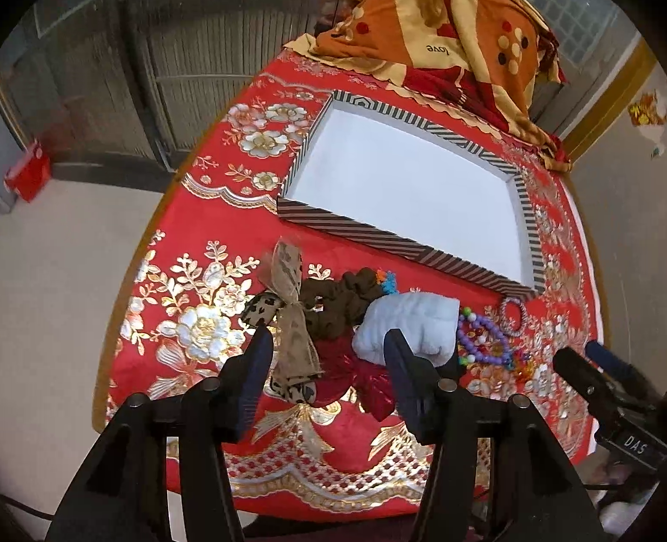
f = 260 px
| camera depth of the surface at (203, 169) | 25.7 centimetres. |
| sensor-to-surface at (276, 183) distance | 27.9 centimetres. |
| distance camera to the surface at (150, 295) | 20.2 centimetres. |
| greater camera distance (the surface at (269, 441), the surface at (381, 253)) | The surface at (381, 253). |
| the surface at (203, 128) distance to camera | 94.9 centimetres. |
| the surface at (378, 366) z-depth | 20.5 centimetres. |
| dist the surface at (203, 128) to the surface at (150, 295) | 107.8 centimetres. |
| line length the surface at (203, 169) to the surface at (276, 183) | 8.7 centimetres. |
